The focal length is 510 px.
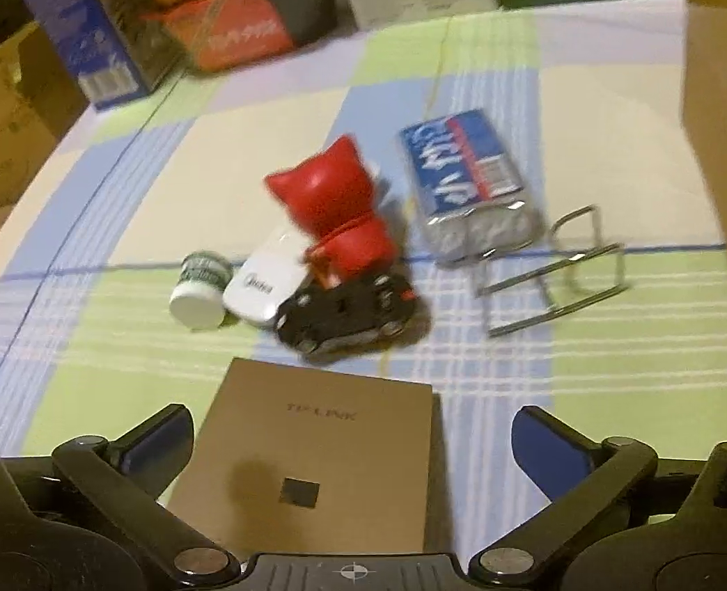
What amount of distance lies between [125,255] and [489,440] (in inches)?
10.56

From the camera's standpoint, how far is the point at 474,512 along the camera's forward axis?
0.18 m

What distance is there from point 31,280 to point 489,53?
0.40 meters

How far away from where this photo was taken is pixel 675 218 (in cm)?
22.6

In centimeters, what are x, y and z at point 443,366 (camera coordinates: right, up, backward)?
(3.4, -3.0, -22.0)

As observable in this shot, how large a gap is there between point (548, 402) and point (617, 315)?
5.1 centimetres

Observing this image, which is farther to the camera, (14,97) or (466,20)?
(14,97)

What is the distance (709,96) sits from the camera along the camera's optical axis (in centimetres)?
19.8

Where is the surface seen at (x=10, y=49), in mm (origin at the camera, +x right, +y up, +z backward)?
(-738, 513, -817)

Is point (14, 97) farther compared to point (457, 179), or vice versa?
point (14, 97)

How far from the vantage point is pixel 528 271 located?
23.6 cm

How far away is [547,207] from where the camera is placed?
25.4cm

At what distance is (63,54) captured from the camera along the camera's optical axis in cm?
44.5

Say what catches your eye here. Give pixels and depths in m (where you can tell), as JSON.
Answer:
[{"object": "wire rack", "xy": [549, 271]}, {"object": "small white-capped bottle", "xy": [196, 292], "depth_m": 0.255}, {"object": "black toy car", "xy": [347, 312], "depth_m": 0.230}, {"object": "gold TP-LINK panel", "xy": [321, 452], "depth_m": 0.162}, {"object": "white remote", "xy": [263, 285], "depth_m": 0.257}, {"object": "blue battery pack", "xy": [459, 180], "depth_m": 0.238}]

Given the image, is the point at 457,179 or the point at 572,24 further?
the point at 572,24

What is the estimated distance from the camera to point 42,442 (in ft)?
0.83

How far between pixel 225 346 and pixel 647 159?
0.25 m

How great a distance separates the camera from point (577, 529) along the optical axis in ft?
0.21
